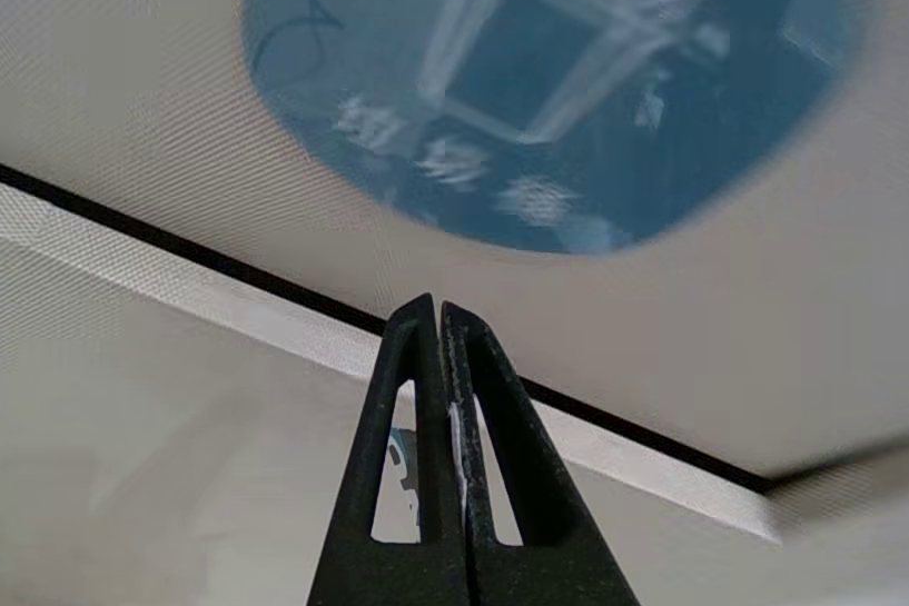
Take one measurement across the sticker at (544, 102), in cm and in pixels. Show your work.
Physical size ≈ 9.2 cm
Edges: (262, 102), (823, 102)
Size in pixels = 823 − 262 = 561 px
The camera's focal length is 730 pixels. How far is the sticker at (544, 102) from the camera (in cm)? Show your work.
Distance = focal length × physical size / size in pixels = 730 × 9.2 / 561 = 12.0 cm
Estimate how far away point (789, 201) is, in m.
0.13
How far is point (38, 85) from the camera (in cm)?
13.9
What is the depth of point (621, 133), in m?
0.12
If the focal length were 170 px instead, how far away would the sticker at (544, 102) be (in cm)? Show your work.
Distance = focal length × physical size / size in pixels = 170 × 9.2 / 561 = 2.8 cm
